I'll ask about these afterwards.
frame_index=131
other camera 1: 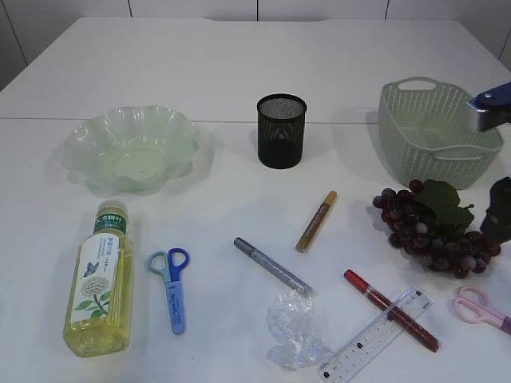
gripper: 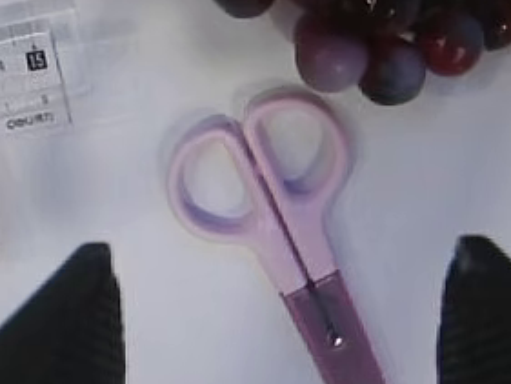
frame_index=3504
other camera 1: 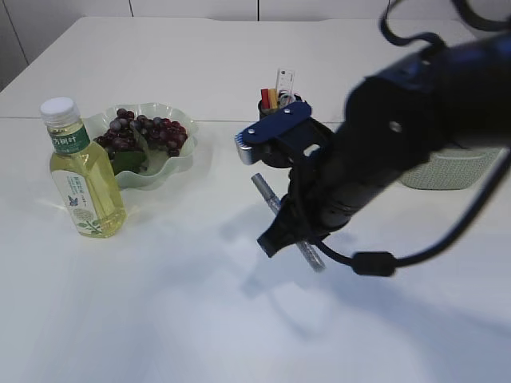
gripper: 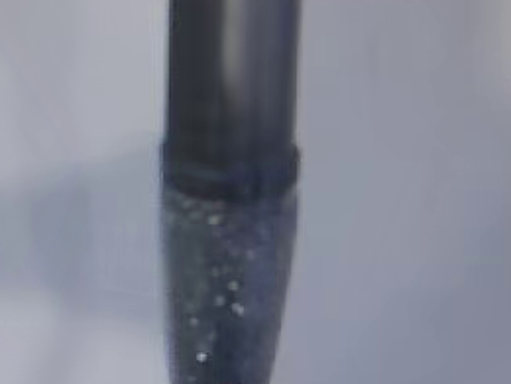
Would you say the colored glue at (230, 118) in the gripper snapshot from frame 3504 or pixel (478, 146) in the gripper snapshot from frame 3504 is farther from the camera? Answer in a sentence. Pixel (478, 146) in the gripper snapshot from frame 3504 is the more distant one.
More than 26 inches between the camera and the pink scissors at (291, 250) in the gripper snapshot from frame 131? no
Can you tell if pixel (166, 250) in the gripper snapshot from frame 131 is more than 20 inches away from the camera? no
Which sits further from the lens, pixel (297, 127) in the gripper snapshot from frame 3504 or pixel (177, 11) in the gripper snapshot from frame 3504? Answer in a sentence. I think pixel (297, 127) in the gripper snapshot from frame 3504.
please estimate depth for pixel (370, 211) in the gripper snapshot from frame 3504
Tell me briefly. Maybe 8.9 inches.
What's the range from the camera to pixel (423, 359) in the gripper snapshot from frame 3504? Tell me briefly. About 8.8 inches from the camera.
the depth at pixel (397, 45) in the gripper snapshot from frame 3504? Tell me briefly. Approximately 9.0 inches.
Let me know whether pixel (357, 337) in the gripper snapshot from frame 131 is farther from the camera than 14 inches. no
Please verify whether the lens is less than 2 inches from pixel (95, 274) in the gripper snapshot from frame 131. no
